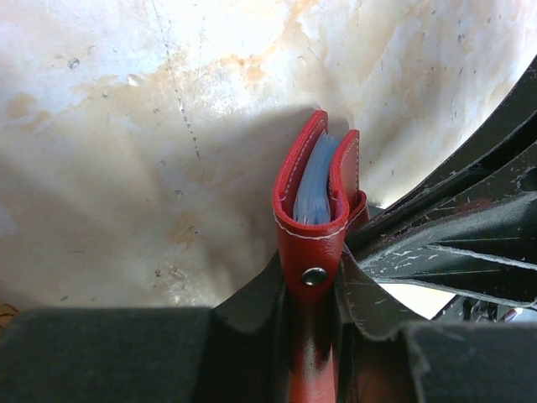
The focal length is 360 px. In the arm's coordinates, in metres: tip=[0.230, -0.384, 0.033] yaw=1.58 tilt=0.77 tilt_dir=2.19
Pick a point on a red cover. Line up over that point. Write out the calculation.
Red cover: at (310, 243)
Going straight down, the gripper lands at: (289, 230)
Error right in the picture ~ -0.032 m (measured parallel to the ground, though from here the point appears right of the landing spot)
Error up in the picture ~ 0.034 m (measured parallel to the ground, though from here the point appears below the landing spot)
Picture right, in the arm's axes = (cos(yaw), sin(yaw)) = (cos(1.58), sin(1.58)) = (-0.009, 1.000)
Picture up, in the arm's axes = (-sin(yaw), cos(yaw)) = (-1.000, -0.009)
Move = error right * picture right + error up * picture up = -0.032 * (-0.009, 1.000) + 0.034 * (-1.000, -0.009) = (-0.034, -0.032) m
Target = tip + move = (0.230, -0.384) + (-0.034, -0.032) = (0.196, -0.416) m
Distance to move = sqrt((-0.034)**2 + (-0.032)**2) = 0.047 m
Already lined up (within 0.02 m)? 0.047 >= 0.02, so no
